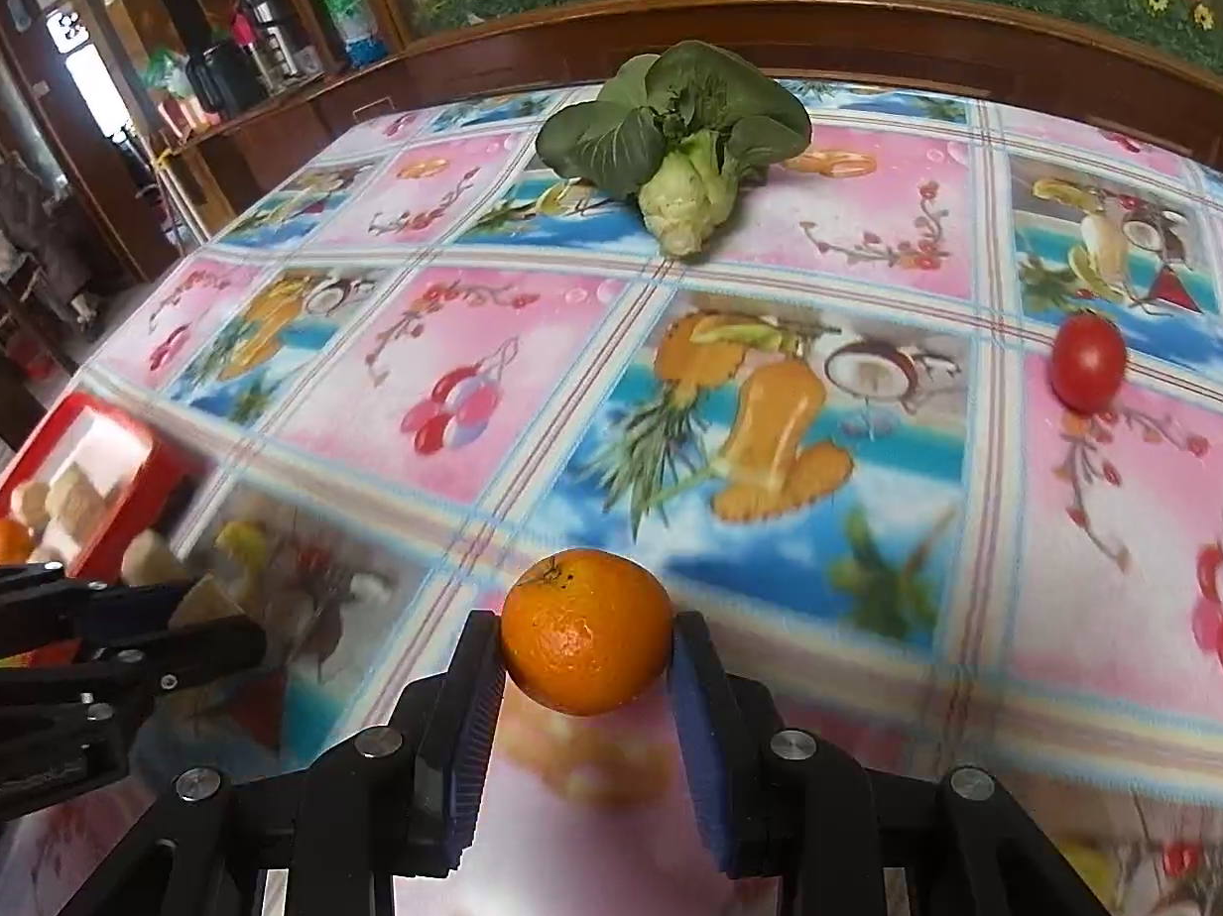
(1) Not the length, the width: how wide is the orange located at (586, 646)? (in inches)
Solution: I'd say 1.3 in.
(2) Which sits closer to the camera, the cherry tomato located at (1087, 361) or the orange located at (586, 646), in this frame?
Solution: the orange
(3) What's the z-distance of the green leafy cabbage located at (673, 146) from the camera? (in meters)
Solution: The depth is 0.232 m.
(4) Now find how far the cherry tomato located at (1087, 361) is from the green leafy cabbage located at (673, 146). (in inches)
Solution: Approximately 7.2 in.
